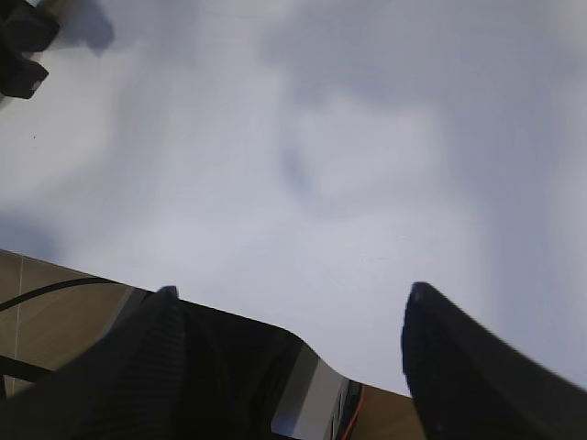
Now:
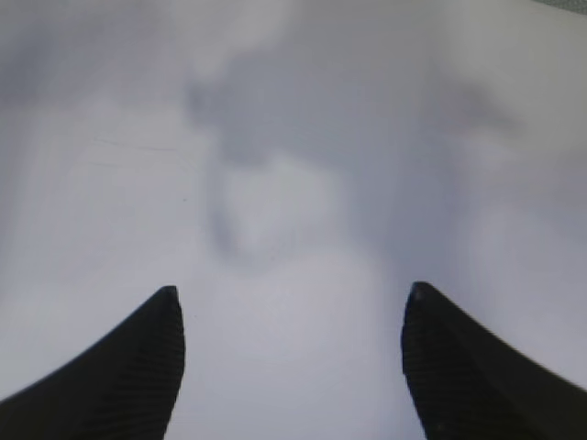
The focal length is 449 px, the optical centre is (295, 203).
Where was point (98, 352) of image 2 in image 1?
on the gripper
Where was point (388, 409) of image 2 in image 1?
[455, 247]
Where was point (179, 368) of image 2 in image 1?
on the gripper
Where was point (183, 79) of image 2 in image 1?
out of view
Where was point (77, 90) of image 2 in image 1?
out of view
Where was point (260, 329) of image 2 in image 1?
[339, 177]
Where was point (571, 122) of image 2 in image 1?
out of view
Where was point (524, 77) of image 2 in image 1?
out of view
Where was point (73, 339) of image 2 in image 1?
[187, 189]
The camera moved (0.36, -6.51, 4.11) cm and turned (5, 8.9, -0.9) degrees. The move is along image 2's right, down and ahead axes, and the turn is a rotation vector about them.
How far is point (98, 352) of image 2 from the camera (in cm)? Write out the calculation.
Match in image 1: it moves with the camera, so can't triangulate
Estimated depth ≈ 8.4 cm
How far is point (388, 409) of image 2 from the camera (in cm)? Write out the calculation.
Match in image 1: (455, 247)
Lens distortion: small
With the camera's turn undone = (455, 247) rotated by (-5, -8.9, 0.9) degrees = (380, 286)
Disparity in y = 286 − 409 = -123 px
Pixels from centre = 286 − 203 = 83 px
Depth = (focal length × move down − pixels from centre × move ahead) ÷ disparity = (449 × (-6.51) − 83 × 4.11) ÷ (-123) = (-2922.99 − 341.13) ÷ (-123) = -3264.12 ÷ (-123) = 26.5 cm
